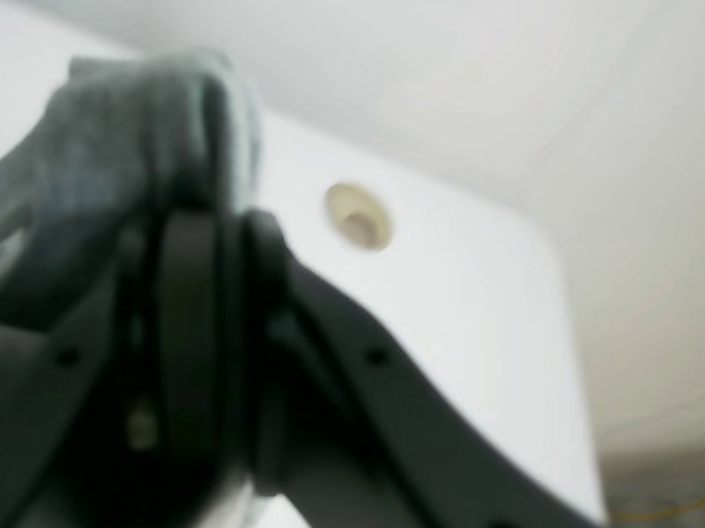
| distance camera to the surface at (399,68) | 55.2 centimetres |
| closest to lens, the surface at (8,453) or the surface at (299,189) | The surface at (8,453) |
| less depth (the surface at (440,132) vs the surface at (289,21)) | The surface at (289,21) |
| lens-to-surface at (401,431) distance | 7.3 centimetres |
| the surface at (61,43) distance from lens | 45.0 centimetres |
